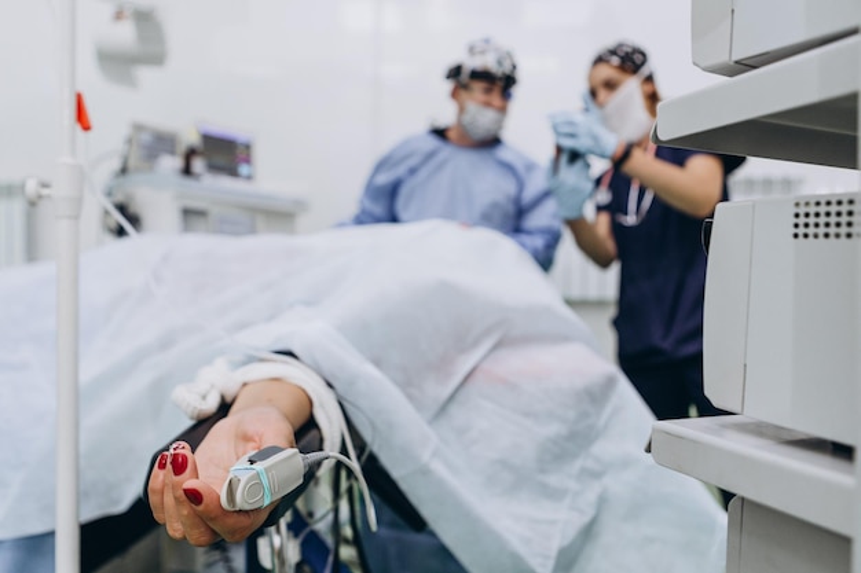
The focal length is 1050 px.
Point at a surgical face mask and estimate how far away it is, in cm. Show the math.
Position in the image: (627, 111)
Opposite edges: (626, 140), (630, 77)
Apparent size = √((630 − 626)² + (140 − 77)²) = 63 px
True size ≈ 15.4 cm
Distance from the camera = focal length × true size ÷ apparent size = 1050 × 15.4 ÷ 63 = 256.7 cm
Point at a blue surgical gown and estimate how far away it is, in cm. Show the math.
Position in the image: (464, 191)
Opposite edges: (373, 172), (554, 210)
Apparent size = √((554 − 373)² + (210 − 172)²) = 185 px
True size ≈ 48.7 cm
Distance from the camera = focal length × true size ÷ apparent size = 1050 × 48.7 ÷ 185 = 276.4 cm
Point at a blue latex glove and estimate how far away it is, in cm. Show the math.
Position in the image: (583, 131)
Opposite edges: (550, 114), (616, 147)
Apparent size = √((616 − 550)² + (147 − 114)²) = 74 px
True size ≈ 16.6 cm
Distance from the camera = focal length × true size ÷ apparent size = 1050 × 16.6 ÷ 74 = 235.5 cm
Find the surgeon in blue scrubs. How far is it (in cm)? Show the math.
Position in the image: (642, 224)
Opposite edges: (607, 48), (684, 417)
Apparent size = √((684 − 607)² + (417 − 48)²) = 377 px
True size ≈ 86.6 cm
Distance from the camera = focal length × true size ÷ apparent size = 1050 × 86.6 ÷ 377 = 241.2 cm
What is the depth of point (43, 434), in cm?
166.0
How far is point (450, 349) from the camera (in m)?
1.766
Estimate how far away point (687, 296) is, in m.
2.358
